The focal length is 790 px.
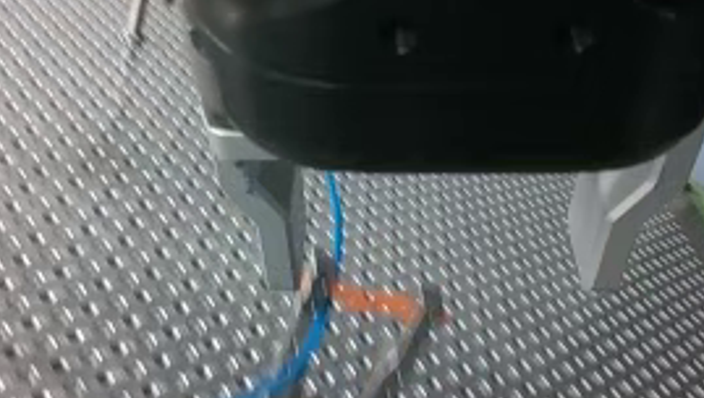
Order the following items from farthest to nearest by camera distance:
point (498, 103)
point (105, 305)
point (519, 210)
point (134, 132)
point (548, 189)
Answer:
point (548, 189) → point (519, 210) → point (134, 132) → point (105, 305) → point (498, 103)

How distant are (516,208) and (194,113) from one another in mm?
267

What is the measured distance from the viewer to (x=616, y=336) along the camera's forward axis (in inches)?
21.04

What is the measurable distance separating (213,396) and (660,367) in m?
0.307

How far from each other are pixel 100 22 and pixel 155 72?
81mm

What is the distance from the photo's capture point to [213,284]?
1.450ft

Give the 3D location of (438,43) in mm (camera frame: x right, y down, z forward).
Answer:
(9, -16, 81)

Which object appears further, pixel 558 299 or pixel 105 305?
pixel 558 299

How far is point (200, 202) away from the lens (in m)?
0.497

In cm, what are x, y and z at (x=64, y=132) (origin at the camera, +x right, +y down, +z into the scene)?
(-18.1, -4.2, 51.1)

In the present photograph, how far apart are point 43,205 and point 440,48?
0.407 meters

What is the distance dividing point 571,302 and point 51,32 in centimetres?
43.8

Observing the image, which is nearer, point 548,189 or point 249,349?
point 249,349

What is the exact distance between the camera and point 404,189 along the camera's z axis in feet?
1.986

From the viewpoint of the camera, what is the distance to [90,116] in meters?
0.539

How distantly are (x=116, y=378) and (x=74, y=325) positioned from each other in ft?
0.121

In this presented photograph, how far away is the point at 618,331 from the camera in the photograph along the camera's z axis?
0.539 metres

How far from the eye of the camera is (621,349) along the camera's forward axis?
0.520 meters

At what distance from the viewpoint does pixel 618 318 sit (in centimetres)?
55.5

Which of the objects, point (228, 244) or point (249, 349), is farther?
point (228, 244)

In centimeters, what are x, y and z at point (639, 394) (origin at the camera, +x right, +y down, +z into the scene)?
(17.8, 12.1, 48.4)

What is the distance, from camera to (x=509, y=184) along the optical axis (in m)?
0.680

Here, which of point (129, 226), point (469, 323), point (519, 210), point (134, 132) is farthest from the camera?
point (519, 210)
